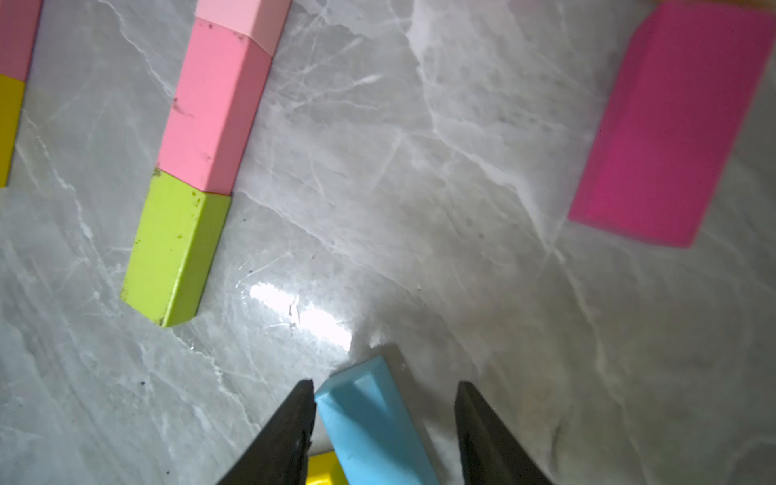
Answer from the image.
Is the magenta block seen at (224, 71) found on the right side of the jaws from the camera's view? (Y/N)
N
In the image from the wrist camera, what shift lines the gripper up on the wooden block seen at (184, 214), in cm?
left by 8.7 centimetres, then up by 4.6 centimetres
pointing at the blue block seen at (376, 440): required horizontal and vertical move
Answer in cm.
left by 0.4 centimetres, then down by 1.6 centimetres
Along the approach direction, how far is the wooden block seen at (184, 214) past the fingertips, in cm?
4.5 centimetres
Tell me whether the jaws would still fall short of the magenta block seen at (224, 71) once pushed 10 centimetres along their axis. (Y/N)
N
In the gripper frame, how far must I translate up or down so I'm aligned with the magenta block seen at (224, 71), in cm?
up by 9.6 centimetres
